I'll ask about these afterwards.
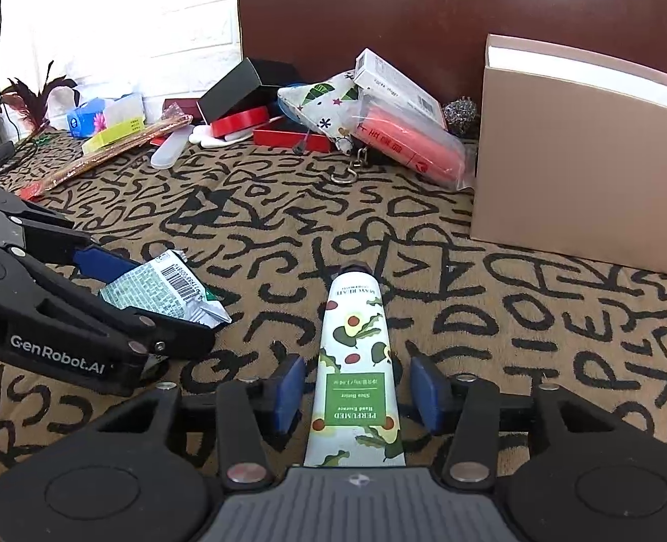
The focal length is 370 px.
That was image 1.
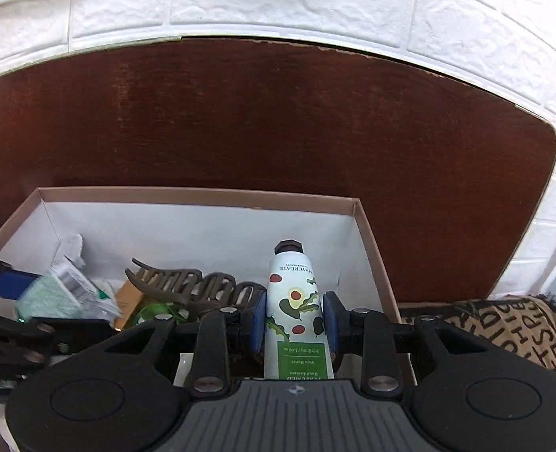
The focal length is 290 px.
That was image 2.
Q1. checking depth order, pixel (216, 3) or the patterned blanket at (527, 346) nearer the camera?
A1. pixel (216, 3)

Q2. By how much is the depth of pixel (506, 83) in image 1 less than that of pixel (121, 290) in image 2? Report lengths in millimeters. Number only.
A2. 60

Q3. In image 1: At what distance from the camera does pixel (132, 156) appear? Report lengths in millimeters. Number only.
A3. 430

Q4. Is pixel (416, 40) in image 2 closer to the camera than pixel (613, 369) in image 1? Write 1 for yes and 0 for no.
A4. 0

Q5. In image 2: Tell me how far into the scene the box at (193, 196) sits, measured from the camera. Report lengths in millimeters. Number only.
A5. 225

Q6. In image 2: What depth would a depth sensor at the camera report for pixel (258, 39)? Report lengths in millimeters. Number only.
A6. 172

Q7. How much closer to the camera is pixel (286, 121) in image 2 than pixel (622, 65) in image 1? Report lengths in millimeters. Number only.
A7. 95

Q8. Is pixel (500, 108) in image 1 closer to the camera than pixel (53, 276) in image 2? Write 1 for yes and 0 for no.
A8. 0

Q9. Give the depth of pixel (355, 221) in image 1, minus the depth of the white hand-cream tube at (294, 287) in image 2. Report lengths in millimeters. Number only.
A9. 121

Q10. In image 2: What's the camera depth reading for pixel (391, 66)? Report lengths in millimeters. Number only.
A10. 177

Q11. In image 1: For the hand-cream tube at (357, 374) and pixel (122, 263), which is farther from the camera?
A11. pixel (122, 263)

